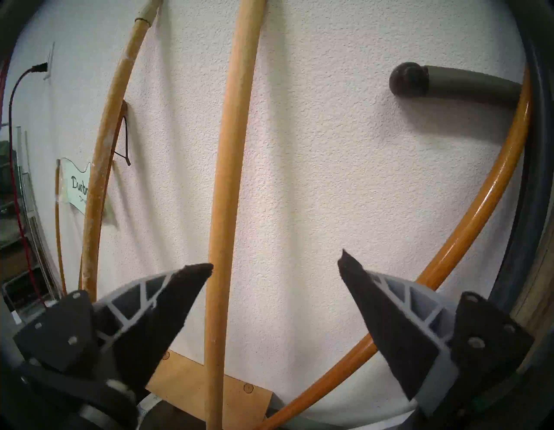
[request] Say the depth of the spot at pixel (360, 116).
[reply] 25.1 centimeters
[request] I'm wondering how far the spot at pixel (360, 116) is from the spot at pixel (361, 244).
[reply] 17.5 centimeters
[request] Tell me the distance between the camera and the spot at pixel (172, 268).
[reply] 44.7 centimeters
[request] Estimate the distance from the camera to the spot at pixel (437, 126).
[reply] 22.5 centimeters
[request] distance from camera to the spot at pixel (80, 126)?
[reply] 41.7 centimeters
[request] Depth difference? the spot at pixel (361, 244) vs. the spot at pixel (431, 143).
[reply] 6.8 centimeters
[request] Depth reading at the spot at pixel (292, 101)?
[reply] 27.0 centimeters
